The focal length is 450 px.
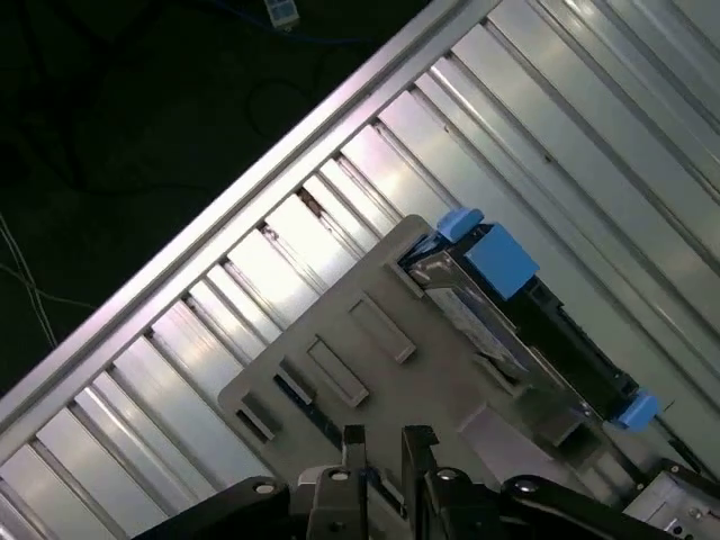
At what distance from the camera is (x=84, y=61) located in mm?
1150

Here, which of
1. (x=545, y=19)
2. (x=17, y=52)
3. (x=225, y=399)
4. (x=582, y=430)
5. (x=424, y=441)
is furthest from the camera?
(x=17, y=52)

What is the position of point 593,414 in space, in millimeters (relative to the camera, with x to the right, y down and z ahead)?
(103, 61, 192)

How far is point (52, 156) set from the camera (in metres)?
1.152

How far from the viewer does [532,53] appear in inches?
13.84

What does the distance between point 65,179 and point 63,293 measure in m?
0.297

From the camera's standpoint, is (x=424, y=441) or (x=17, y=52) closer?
(x=424, y=441)

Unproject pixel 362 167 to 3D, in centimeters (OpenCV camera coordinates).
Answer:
(0.4, -8.4, 34.8)

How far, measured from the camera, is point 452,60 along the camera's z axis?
0.354m

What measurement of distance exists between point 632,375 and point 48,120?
138.4 centimetres

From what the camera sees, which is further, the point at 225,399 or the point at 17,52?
the point at 17,52

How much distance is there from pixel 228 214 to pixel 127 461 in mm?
205

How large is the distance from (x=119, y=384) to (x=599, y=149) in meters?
0.417

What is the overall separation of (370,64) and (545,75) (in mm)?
139

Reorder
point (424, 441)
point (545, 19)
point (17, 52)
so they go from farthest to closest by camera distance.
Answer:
point (17, 52), point (545, 19), point (424, 441)

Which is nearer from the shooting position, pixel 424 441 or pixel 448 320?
pixel 424 441

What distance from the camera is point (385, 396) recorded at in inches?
13.12

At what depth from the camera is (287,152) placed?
34.5 cm

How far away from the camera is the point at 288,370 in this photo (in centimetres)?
31.8

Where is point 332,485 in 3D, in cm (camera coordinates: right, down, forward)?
(-0.6, 5.0, 10.6)

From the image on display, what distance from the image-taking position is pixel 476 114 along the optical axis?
351mm

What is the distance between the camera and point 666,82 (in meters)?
0.352

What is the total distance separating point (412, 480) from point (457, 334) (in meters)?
0.217
